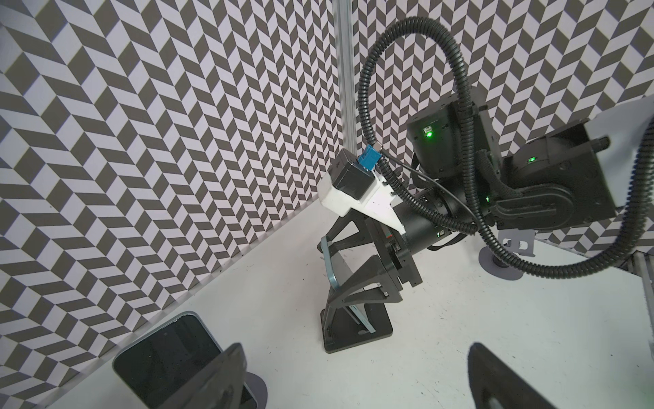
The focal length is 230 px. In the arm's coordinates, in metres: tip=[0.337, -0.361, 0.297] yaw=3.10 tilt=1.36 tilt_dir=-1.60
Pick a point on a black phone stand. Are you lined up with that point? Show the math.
Black phone stand: at (375, 329)
Spot straight below the gripper: below the image
Gap right in the image ~ 0.023 m
Gap up in the image ~ 0.148 m
Image right, in the arm's axes = (cos(yaw), sin(yaw)) = (cos(3.10), sin(3.10)) = (-0.999, 0.042)
Image up, in the arm's axes = (-sin(yaw), cos(yaw)) = (-0.042, -0.999)
Move = gap right * image right + gap up * image up = 0.023 * (-0.999, 0.042) + 0.148 * (-0.042, -0.999) = (-0.029, -0.147) m
Goal = tip + move = (0.337, -0.361) + (-0.029, -0.147) = (0.308, -0.508) m
Length of the move = sqrt((-0.029)**2 + (-0.147)**2) = 0.150 m
Lined up (within 0.02 m)? 0.150 >= 0.02, so no
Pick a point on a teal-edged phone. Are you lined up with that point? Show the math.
Teal-edged phone: at (336, 279)
Spot straight below the gripper: below the image
Gap right in the image ~ -0.021 m
Gap up in the image ~ 0.126 m
Image right, in the arm's axes = (cos(yaw), sin(yaw)) = (cos(3.10), sin(3.10)) = (-0.999, 0.042)
Image up, in the arm's axes = (-sin(yaw), cos(yaw)) = (-0.042, -0.999)
Move = gap right * image right + gap up * image up = -0.021 * (-0.999, 0.042) + 0.126 * (-0.042, -0.999) = (0.016, -0.127) m
Goal = tip + move = (0.337, -0.361) + (0.016, -0.127) = (0.353, -0.488) m
Length of the move = sqrt(0.016**2 + (-0.127)**2) = 0.128 m
Lined up (within 0.02 m)? 0.128 >= 0.02, so no
